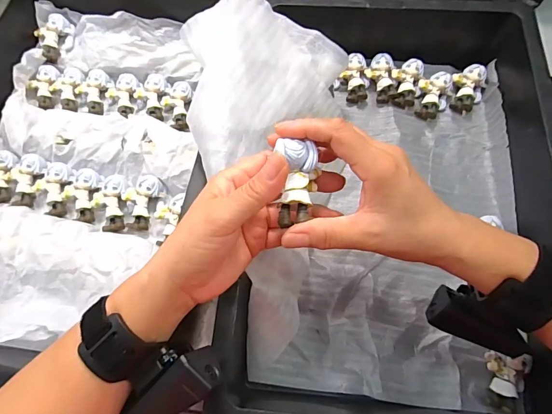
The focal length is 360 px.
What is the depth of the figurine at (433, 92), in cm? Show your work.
Endpoints: (433, 74), (433, 119)
Physical span ~ 5.7 cm
Apparent span = 119 - 74 = 45 px
Depth = focal length * physical span / apparent span = 360 * 5.7 / 45 = 45.6 cm
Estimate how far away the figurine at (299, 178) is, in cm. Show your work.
Endpoints: (295, 138), (300, 222)
Physical span ~ 5.9 cm
Apparent span = sqrt((300 - 295)**2 + (222 - 138)**2) = 84 px
Depth = focal length * physical span / apparent span = 360 * 5.9 / 84 = 25.3 cm
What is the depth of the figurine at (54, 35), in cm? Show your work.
Endpoints: (71, 24), (42, 55)
Physical span ~ 5.6 cm
Apparent span = sqrt((71 - 42)**2 + (55 - 24)**2) = 42 px
Depth = focal length * physical span / apparent span = 360 * 5.6 / 42 = 48.0 cm
